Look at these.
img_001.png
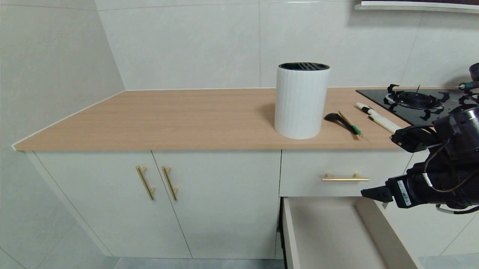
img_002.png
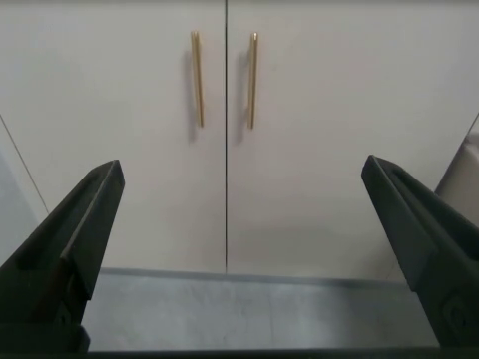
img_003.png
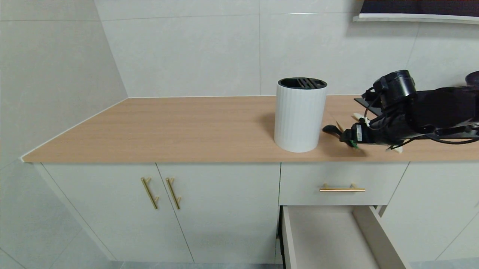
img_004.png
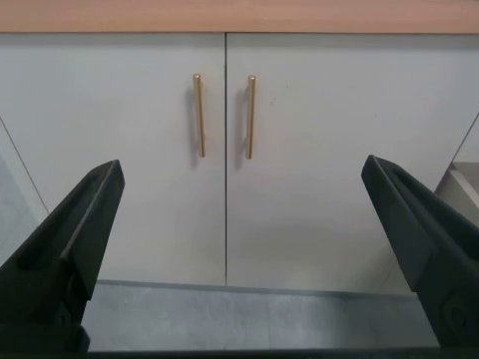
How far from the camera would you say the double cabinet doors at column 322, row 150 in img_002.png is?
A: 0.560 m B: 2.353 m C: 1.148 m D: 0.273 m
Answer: A
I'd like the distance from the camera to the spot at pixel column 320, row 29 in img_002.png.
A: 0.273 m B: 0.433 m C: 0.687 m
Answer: B
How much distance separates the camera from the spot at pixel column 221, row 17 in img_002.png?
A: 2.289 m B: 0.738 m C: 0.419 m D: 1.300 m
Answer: C
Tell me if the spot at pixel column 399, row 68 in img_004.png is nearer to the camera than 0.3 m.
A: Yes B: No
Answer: B
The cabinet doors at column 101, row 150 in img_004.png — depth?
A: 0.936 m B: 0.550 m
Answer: B
